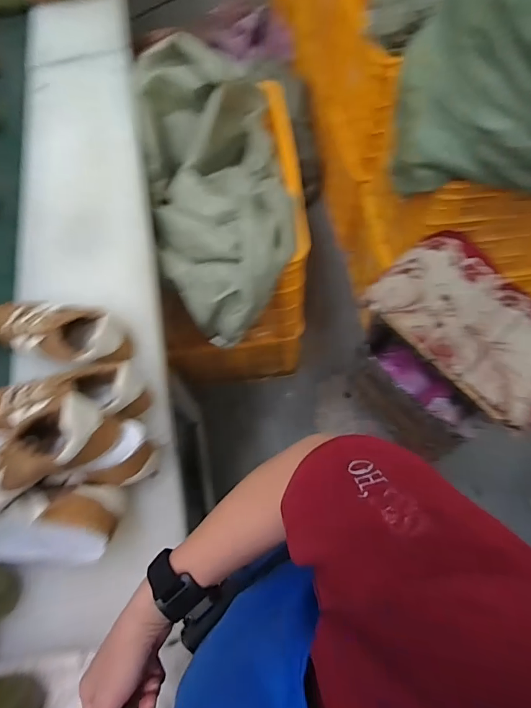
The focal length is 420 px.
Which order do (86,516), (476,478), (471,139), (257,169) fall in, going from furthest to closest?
(476,478) → (257,169) → (471,139) → (86,516)

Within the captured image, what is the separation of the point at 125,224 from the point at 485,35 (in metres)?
0.729

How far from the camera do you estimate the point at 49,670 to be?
506 millimetres

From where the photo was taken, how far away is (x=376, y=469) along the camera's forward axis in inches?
11.03

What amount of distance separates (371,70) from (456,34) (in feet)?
1.628

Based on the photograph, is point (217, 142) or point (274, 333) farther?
point (274, 333)

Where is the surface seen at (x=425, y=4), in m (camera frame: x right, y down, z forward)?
(0.359, -0.787, 0.935)

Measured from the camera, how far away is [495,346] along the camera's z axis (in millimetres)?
831

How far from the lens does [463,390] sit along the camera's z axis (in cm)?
82.5

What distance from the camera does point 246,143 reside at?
3.383 feet

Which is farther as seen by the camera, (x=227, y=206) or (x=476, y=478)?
(x=476, y=478)

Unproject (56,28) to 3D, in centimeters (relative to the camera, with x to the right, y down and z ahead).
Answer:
(-57.0, -88.5, 113.1)

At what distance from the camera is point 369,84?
3.860 feet

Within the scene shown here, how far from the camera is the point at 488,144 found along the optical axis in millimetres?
752

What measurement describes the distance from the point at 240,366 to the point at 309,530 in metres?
1.082

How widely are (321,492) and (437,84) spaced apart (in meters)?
0.808

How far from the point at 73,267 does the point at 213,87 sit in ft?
1.668

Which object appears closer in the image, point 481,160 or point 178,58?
point 481,160

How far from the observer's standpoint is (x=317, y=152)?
73.21 inches

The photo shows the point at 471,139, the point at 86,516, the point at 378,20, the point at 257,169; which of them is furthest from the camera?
the point at 378,20

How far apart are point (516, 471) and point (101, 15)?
5.980ft

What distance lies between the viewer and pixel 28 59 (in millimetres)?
1095

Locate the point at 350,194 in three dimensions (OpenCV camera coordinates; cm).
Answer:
(29.4, -55.0, 143.2)
